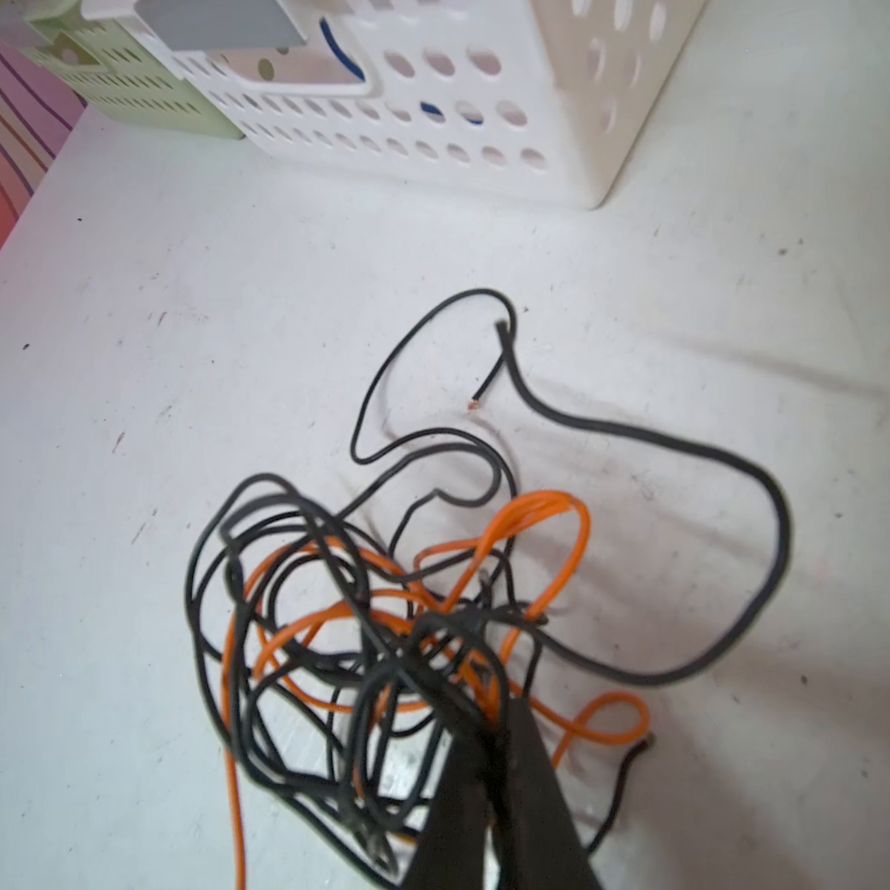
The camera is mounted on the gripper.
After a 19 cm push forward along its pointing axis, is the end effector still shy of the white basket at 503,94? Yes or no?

No

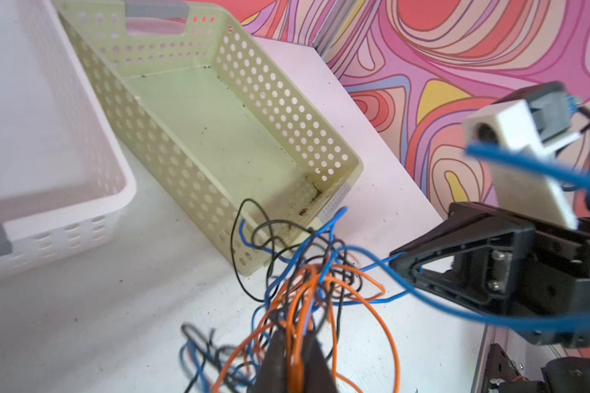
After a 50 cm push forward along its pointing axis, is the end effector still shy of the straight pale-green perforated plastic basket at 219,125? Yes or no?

No

